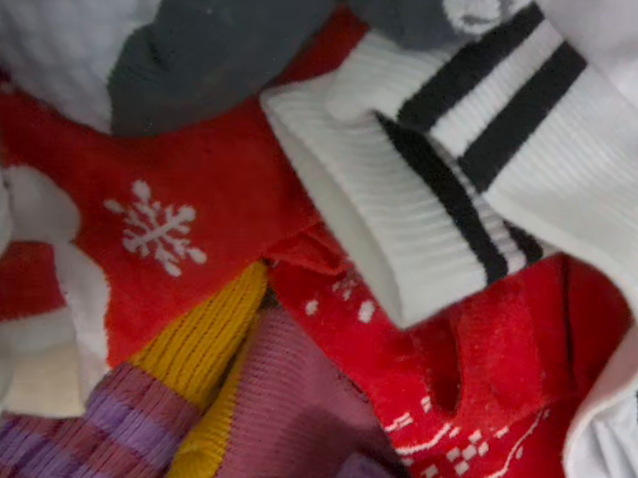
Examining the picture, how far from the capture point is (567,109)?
0.497ft

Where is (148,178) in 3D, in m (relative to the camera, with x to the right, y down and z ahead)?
(-0.039, -0.013, 0.161)

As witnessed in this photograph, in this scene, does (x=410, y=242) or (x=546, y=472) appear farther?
(x=546, y=472)

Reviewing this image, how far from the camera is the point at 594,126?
0.153 metres

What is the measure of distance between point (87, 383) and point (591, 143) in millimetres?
142

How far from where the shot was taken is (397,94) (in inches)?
5.54

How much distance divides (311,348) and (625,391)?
9.0cm

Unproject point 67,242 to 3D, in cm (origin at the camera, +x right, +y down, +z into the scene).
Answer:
(-5.9, 0.1, 16.6)

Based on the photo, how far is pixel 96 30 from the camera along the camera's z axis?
14.4cm

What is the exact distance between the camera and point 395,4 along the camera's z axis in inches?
5.63

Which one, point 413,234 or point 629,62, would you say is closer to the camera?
point 413,234

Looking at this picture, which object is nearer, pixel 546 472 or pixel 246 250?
pixel 246 250

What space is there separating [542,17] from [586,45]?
1.7 cm

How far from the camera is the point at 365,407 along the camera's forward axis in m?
0.196

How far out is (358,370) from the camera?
0.163 meters

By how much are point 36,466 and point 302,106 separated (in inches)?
4.60

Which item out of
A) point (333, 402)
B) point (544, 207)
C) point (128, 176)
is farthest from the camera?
point (333, 402)

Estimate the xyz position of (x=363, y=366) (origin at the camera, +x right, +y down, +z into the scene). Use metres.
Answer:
(0.013, 0.033, 0.163)

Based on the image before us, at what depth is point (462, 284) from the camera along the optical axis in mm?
136

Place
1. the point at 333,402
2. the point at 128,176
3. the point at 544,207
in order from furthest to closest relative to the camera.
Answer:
1. the point at 333,402
2. the point at 128,176
3. the point at 544,207

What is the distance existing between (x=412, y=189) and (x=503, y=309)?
38 mm

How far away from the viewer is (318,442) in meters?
0.193

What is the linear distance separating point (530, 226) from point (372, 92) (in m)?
0.047
